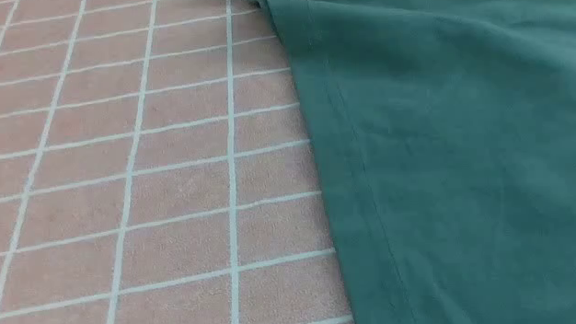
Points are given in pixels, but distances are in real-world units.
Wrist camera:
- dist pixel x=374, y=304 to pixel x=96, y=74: 25.8 cm.
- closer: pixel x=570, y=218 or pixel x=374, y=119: Pixel x=570, y=218.
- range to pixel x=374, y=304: 30.6 cm.
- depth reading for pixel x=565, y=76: 40.8 cm.
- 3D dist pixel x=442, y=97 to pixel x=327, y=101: 5.9 cm.
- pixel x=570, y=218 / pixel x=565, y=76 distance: 11.0 cm.
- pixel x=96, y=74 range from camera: 49.7 cm.
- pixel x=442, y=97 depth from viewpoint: 41.3 cm.
